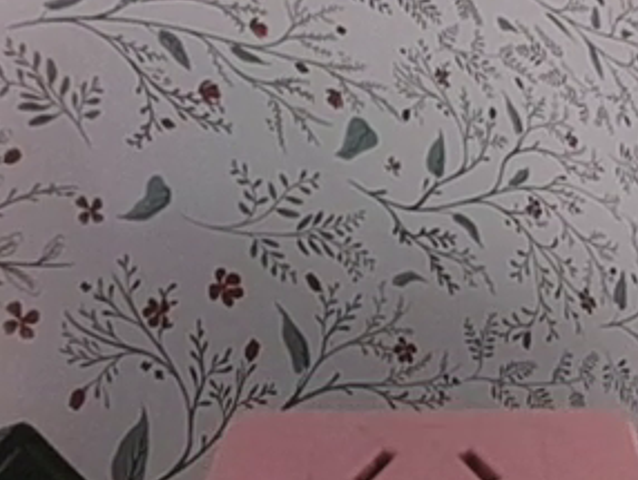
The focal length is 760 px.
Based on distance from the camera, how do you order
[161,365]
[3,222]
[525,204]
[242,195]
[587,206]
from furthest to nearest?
1. [587,206]
2. [525,204]
3. [242,195]
4. [161,365]
5. [3,222]

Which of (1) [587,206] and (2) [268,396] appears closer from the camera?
(2) [268,396]

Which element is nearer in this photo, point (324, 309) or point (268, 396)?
point (268, 396)

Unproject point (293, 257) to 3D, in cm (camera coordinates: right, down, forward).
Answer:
(-1.2, 0.8, 35.7)

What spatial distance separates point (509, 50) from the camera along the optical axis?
527mm

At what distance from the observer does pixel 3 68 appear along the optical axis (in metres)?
0.292

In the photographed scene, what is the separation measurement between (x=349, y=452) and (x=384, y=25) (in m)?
0.385

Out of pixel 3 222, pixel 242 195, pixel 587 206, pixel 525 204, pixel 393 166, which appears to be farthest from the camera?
pixel 587 206

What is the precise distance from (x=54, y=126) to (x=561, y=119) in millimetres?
380

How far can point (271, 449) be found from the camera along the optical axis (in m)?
0.097

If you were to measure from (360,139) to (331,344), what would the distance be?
116 millimetres

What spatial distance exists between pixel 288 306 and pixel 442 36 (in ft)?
0.750

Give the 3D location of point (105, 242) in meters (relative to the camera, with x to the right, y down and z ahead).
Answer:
(-0.086, 0.001, 0.301)

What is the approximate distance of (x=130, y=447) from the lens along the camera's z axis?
11.11 inches

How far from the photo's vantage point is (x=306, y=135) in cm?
38.4

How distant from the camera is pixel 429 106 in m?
0.450

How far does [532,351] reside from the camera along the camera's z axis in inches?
17.47

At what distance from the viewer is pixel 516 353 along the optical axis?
434 millimetres

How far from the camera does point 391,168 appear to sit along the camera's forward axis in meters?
0.414

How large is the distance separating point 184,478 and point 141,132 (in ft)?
0.481

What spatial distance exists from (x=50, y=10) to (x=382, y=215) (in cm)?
19.7

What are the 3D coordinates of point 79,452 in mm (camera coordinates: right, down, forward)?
(-91, 78, 270)

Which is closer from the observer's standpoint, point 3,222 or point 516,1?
point 3,222
